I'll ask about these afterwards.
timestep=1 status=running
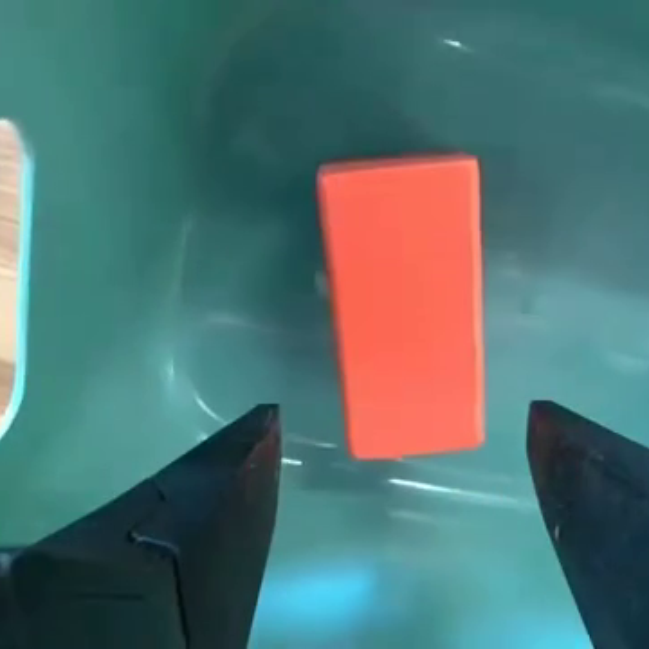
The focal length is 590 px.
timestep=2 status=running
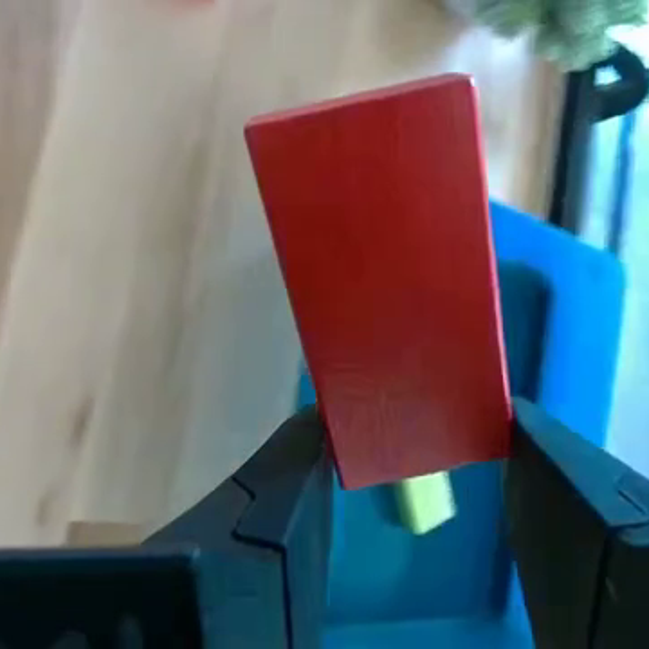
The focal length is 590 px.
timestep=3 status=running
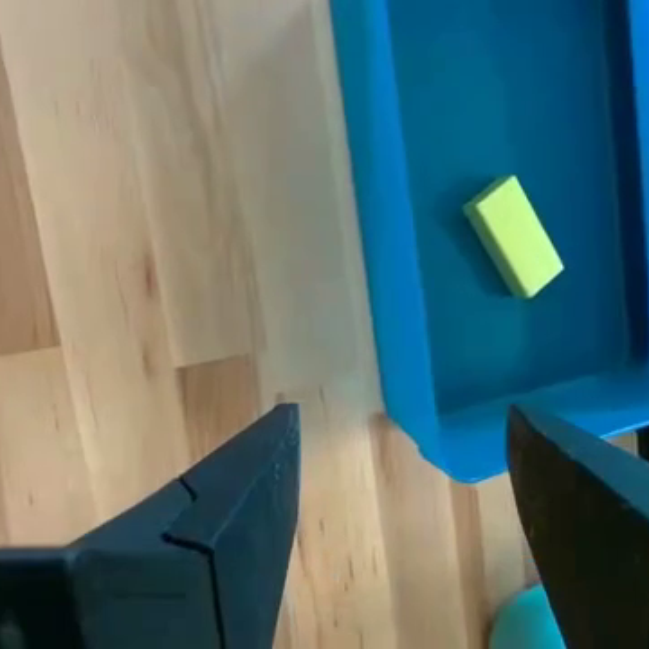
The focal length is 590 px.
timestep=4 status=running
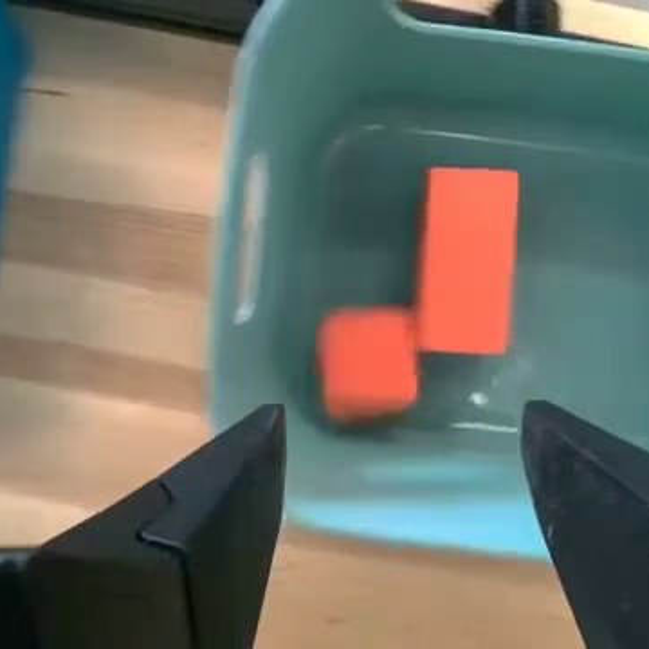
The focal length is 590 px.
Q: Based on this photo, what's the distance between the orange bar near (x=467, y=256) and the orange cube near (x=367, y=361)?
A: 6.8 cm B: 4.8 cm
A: B
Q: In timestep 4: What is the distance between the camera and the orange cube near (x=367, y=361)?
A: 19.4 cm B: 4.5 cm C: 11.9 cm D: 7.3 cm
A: A
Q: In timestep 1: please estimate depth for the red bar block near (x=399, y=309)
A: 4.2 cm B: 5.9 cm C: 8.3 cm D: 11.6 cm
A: D
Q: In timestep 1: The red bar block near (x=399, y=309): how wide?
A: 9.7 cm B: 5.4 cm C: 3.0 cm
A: C
